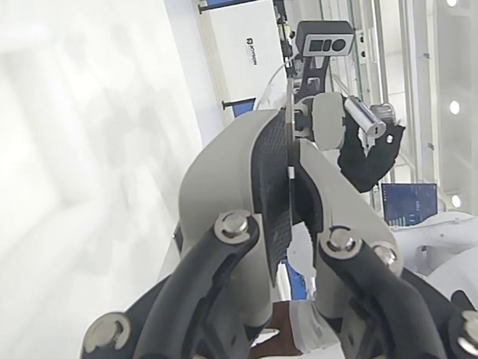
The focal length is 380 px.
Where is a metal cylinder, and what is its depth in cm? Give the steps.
Pixel: (367, 120)
Endpoints: (345, 99), (382, 135)
Span in the image = sqrt((382 - 345)^2 + (135 - 99)^2) = 52 px
Real span ≈ 4.8 cm
Depth = focal length * real span / span in the image = 380 * 4.8 / 52 = 35.1 cm
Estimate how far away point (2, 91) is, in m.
0.273
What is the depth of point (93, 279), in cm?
35.1
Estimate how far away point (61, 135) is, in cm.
34.4
